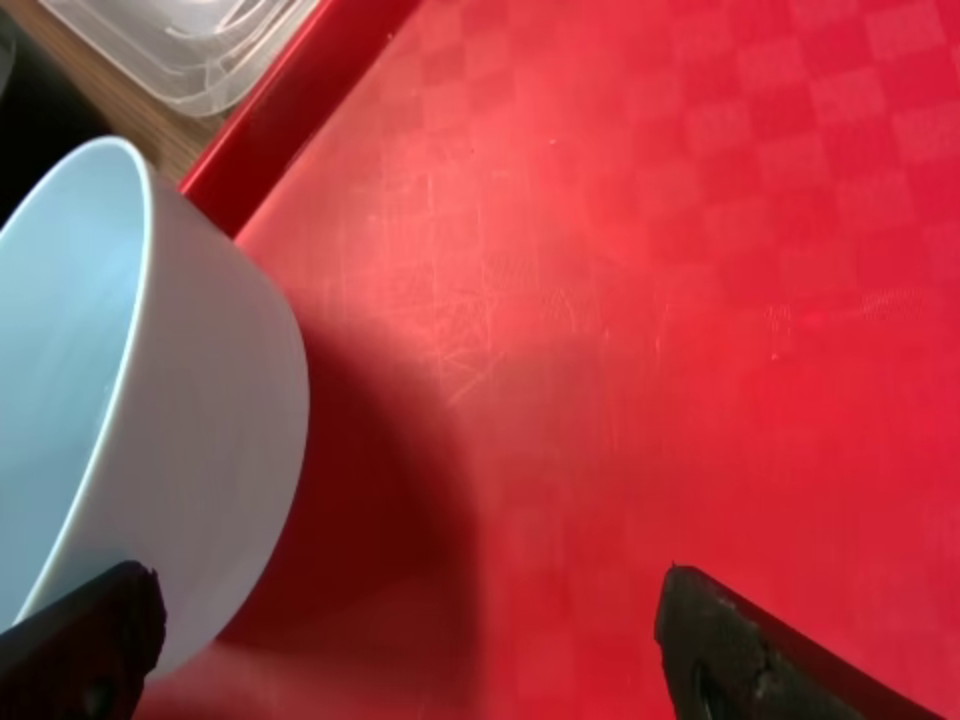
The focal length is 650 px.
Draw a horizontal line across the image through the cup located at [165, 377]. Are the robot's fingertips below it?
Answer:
yes
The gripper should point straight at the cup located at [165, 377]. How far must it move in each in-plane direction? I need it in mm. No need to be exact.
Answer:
left by 36 millimeters / up by 29 millimeters
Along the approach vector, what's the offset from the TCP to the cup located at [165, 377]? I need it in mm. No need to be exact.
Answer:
15 millimeters
